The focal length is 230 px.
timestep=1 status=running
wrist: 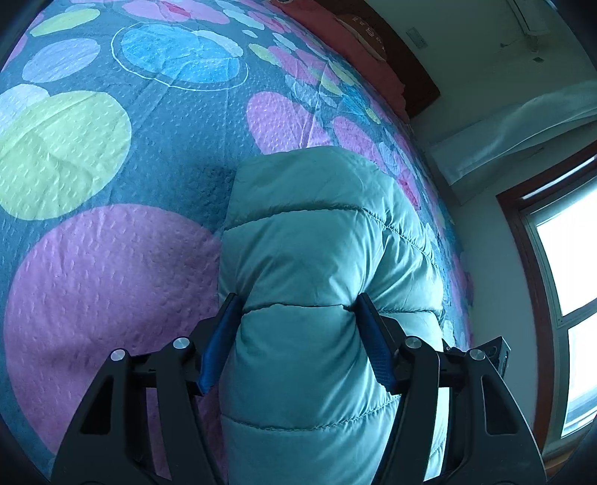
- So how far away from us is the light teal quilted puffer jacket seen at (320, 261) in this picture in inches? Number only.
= 3.8
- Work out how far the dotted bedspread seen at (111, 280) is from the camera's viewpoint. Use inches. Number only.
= 3.2
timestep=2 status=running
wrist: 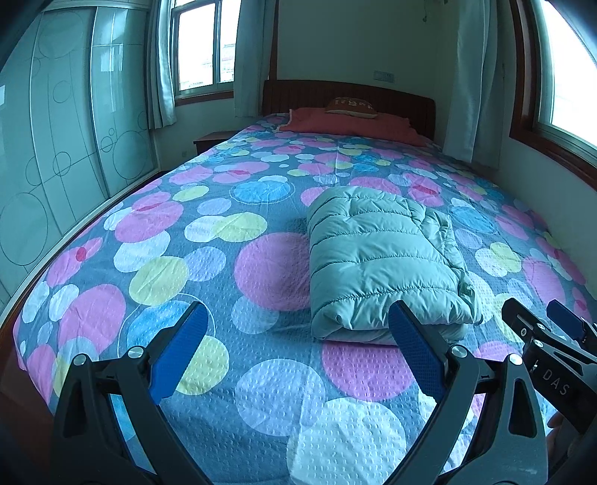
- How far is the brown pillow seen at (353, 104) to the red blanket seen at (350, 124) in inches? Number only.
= 7.0
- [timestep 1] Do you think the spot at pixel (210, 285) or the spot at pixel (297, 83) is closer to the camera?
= spot at pixel (210, 285)
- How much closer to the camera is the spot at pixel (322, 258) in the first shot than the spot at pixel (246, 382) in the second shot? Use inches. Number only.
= 4.0
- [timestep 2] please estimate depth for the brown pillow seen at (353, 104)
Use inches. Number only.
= 53.4
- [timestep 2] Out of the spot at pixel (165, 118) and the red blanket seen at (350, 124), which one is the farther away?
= spot at pixel (165, 118)
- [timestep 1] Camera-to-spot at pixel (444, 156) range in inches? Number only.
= 28.6
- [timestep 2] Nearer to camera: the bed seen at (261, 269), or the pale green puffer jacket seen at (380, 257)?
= pale green puffer jacket
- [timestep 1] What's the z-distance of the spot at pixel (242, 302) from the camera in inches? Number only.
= 4.2
